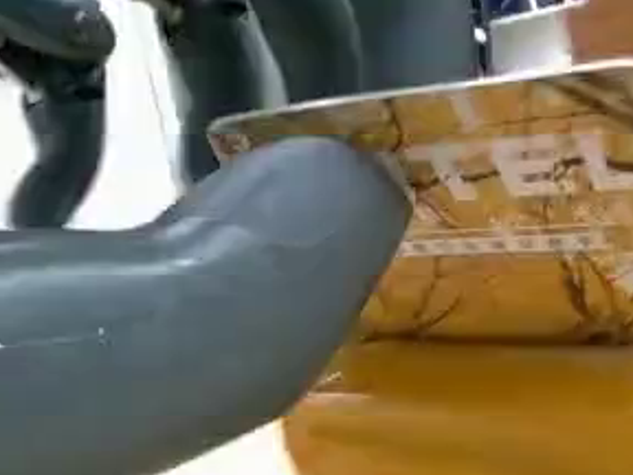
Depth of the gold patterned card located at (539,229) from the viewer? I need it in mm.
109

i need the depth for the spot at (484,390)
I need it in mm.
122

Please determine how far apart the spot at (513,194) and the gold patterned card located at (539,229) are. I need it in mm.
5

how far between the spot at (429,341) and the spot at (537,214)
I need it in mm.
30

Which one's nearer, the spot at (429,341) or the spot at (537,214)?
spot at (537,214)

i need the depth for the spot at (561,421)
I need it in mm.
115

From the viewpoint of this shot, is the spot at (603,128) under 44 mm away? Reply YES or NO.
NO

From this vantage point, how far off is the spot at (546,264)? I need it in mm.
112

